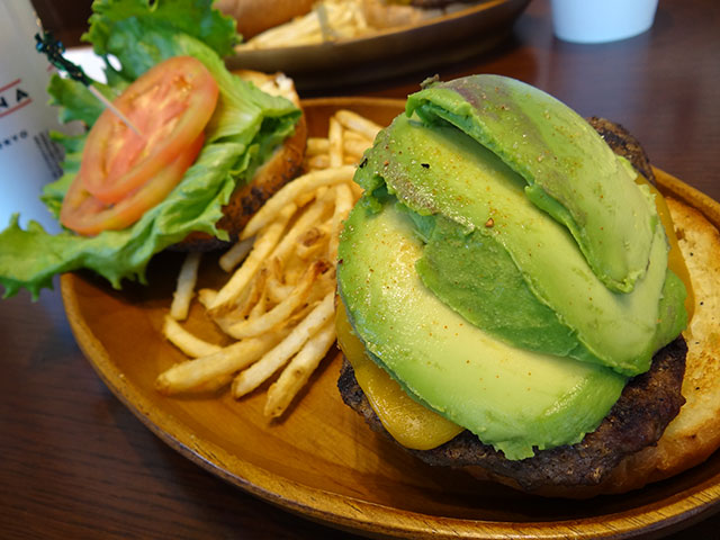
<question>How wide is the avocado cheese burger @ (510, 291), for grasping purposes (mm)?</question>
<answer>109</answer>
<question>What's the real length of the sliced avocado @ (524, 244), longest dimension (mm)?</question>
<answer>87</answer>
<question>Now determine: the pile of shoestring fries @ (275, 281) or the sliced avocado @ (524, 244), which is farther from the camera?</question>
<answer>pile of shoestring fries</answer>
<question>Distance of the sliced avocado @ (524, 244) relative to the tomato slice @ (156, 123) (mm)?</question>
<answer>190</answer>
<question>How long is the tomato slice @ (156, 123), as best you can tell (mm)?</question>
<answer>70</answer>
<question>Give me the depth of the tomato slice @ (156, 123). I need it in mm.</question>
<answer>327</answer>
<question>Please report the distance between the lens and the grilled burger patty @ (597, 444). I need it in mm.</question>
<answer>197</answer>
